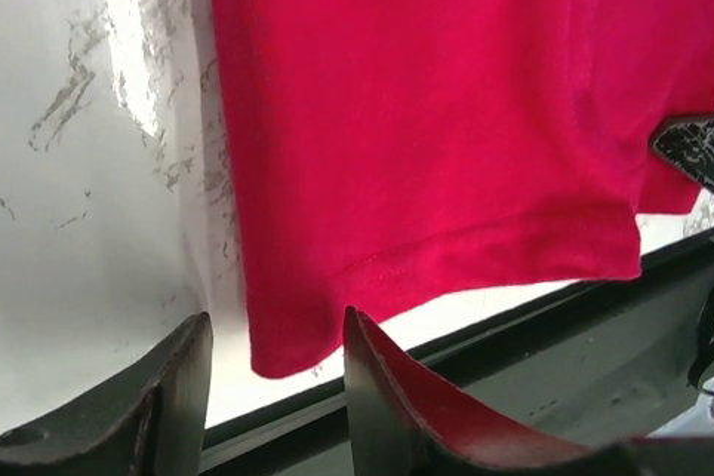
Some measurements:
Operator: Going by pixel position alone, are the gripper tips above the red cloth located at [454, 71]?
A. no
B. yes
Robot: A. no
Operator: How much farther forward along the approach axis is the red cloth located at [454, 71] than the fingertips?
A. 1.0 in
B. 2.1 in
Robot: B. 2.1 in
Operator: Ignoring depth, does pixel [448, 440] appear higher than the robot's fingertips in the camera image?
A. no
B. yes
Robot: A. no
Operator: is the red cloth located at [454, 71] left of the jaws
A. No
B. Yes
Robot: A. No
